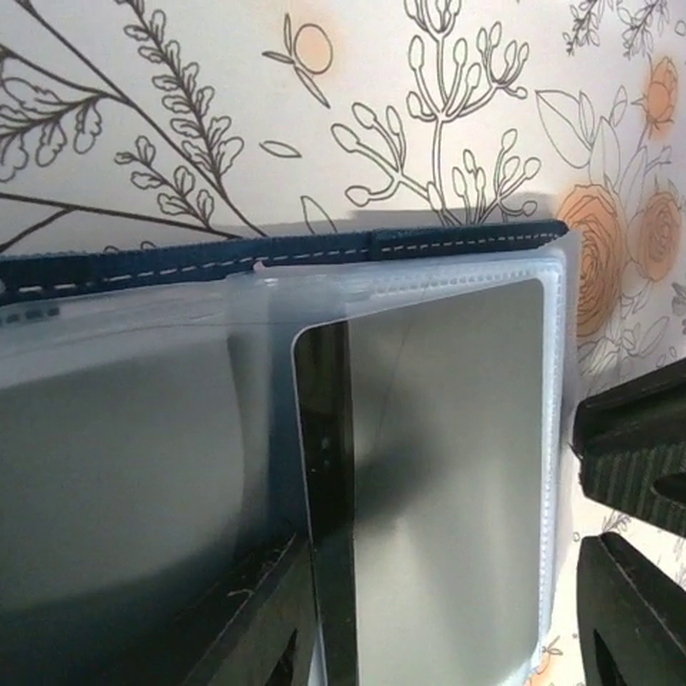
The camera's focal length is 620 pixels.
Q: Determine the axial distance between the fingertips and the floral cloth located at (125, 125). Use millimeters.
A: Approximately 6 mm
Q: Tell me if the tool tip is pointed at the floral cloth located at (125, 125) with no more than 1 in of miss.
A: No
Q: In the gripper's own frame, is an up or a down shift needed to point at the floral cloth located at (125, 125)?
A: Up
